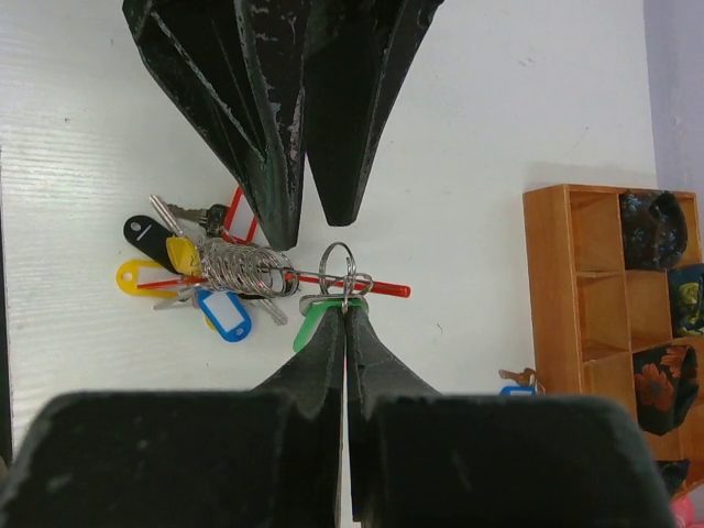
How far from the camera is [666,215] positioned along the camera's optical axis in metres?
0.451

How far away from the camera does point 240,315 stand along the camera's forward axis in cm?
28.0

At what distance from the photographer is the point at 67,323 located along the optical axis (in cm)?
24.9

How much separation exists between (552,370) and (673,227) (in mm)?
208

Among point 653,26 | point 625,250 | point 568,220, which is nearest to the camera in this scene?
point 568,220

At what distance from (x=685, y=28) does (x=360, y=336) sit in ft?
2.280

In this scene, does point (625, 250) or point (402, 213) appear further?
point (625, 250)

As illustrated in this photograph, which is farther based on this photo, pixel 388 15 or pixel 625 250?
pixel 625 250

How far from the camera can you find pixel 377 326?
1.149 feet

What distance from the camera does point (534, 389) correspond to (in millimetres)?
428

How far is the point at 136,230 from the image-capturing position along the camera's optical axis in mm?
263

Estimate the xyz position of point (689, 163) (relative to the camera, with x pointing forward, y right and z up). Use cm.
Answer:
(55.0, 43.7, 13.2)

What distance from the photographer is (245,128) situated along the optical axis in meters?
0.124

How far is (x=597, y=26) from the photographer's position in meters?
0.522

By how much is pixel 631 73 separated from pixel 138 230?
2.031 ft

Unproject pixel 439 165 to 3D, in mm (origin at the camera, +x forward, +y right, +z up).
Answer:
(390, 80, 91)

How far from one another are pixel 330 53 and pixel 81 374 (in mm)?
233

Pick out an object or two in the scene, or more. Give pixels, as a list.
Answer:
- green-tagged key [311,322]
